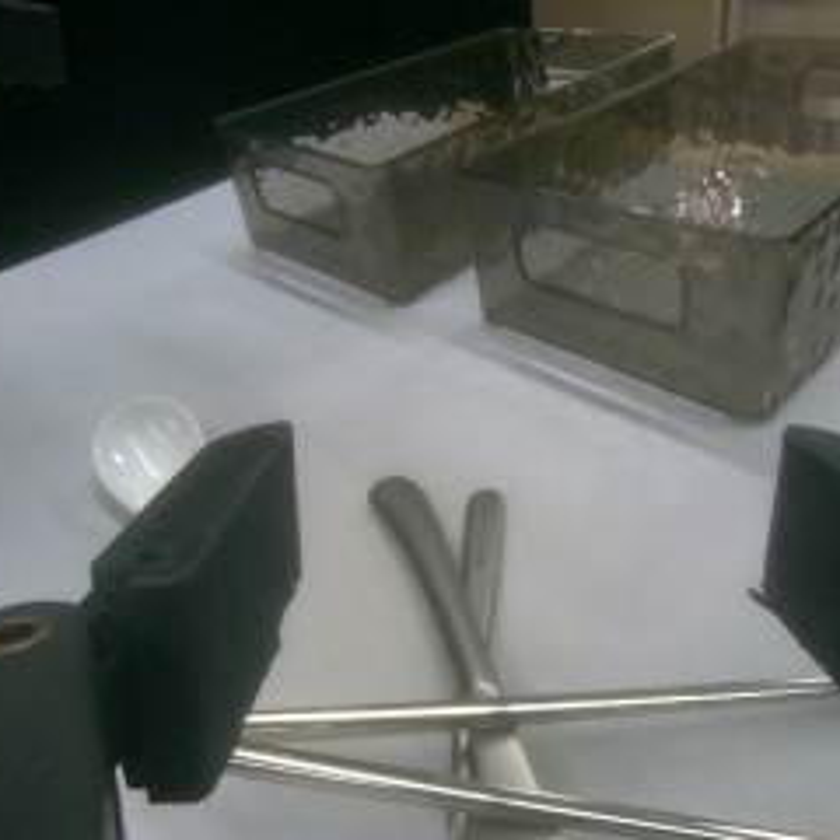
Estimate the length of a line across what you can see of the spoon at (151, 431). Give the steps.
Physical span ~ 4.1 cm
Opposite edges: (107, 480), (178, 403)
Span in the image = sqrt((178 - 107)**2 + (480 - 403)**2) = 105 px
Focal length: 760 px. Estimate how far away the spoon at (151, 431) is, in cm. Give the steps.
Distance from the camera = focal length * physical span / span in the image = 760 * 4.1 / 105 = 29.7 cm
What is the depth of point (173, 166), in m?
1.182
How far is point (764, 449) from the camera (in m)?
0.280
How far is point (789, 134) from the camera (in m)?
0.475
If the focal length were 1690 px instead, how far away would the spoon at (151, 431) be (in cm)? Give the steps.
Distance from the camera = focal length * physical span / span in the image = 1690 * 4.1 / 105 = 66.0 cm
